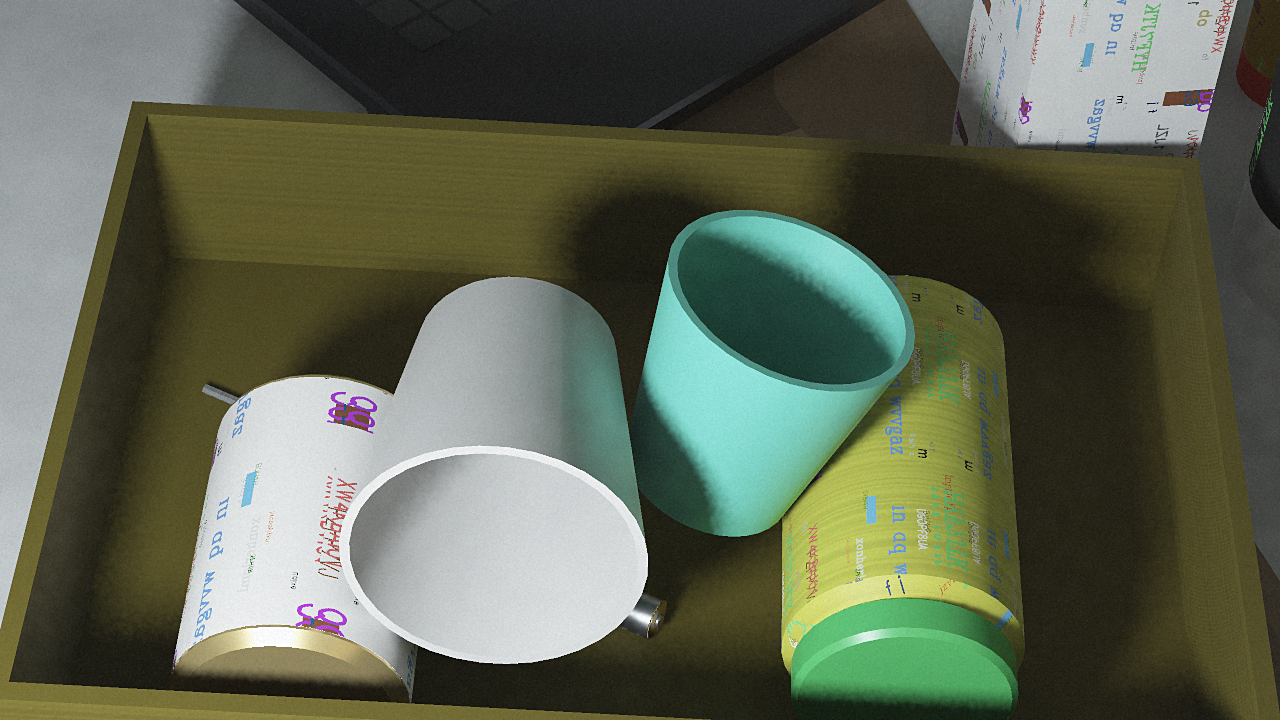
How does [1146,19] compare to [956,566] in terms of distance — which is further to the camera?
[1146,19]

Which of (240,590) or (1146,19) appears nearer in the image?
(240,590)

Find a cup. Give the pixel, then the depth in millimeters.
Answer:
(737, 412), 812 millimeters

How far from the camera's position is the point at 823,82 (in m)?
1.10

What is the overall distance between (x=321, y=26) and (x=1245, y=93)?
14.81 inches

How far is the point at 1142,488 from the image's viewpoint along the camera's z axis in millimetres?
952

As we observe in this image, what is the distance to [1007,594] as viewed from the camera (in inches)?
33.06

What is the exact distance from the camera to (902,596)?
826mm

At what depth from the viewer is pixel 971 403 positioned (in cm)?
88.2

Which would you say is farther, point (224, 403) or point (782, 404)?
point (224, 403)

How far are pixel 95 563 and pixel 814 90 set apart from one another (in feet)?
1.18

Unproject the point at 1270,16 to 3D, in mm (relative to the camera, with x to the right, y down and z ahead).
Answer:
(249, -136, 1070)

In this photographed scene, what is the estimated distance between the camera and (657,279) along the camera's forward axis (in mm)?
1010

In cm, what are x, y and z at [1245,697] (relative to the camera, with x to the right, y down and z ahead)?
(18.3, 10.2, 81.8)

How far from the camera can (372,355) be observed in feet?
3.22

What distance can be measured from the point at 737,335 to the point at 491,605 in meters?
0.12

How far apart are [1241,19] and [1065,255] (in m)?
0.20

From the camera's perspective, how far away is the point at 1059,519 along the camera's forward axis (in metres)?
0.94
